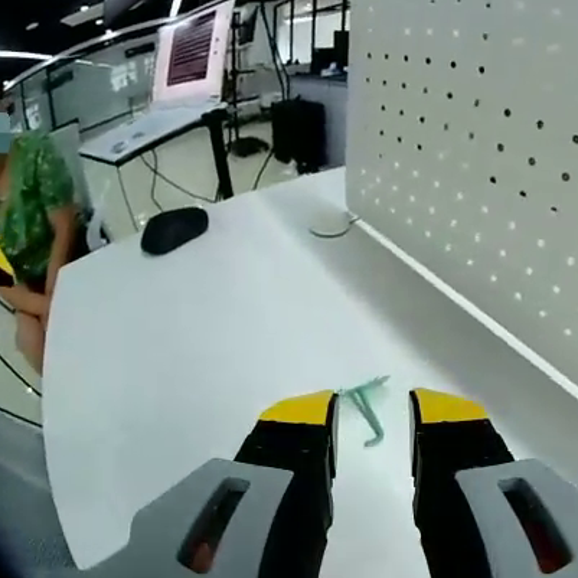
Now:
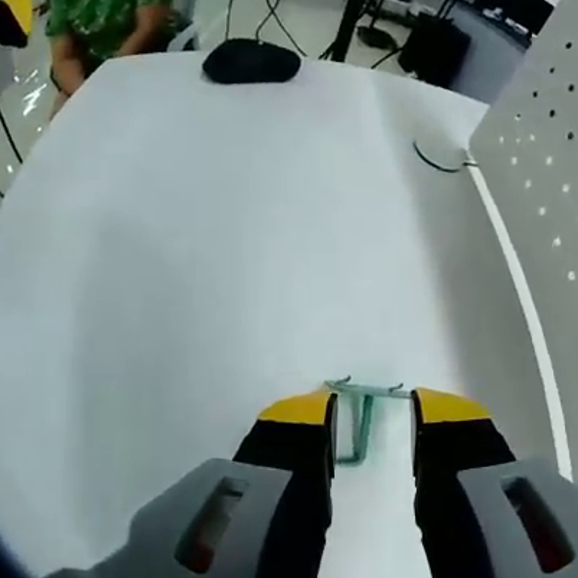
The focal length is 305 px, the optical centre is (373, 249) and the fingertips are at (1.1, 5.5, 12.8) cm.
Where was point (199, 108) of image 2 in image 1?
[154, 283]
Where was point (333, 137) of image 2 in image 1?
[257, 256]
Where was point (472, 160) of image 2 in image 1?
[354, 216]
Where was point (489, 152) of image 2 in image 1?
[362, 202]
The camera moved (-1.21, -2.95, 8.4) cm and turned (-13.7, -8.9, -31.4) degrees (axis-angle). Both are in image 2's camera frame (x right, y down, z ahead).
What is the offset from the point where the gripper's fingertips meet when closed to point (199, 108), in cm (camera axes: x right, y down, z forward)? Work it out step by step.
Same point in image 1: (154, 283)
Lens distortion: too large to triangulate
Depth by eye: about 20.7 cm
Right of the camera: about -14.7 cm
Down from the camera: about -11.9 cm
Offset = (right, down, depth) - fingertips = (-14.7, -11.9, 20.7) - (1.1, 5.5, 12.8) = (-15.8, -17.4, 7.9) cm
Would closing now pinch that exact spot? no
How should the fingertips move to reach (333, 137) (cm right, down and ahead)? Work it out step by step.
Same point in image 1: (257, 256)
Lens distortion: small
Corrected for the turn = (257, 256) rotated by (13.7, 8.9, 31.4) degrees = (335, 137)
Shift in x = 335 - 333 = 2 px, too small to triangulate
Depth by eye: about 23.4 cm
Right of the camera: about -3.3 cm
Down from the camera: about -9.1 cm
Offset = (right, down, depth) - fingertips = (-3.3, -9.1, 23.4) - (1.1, 5.5, 12.8) = (-4.4, -14.6, 10.6) cm
Would closing now pinch that exact spot? no
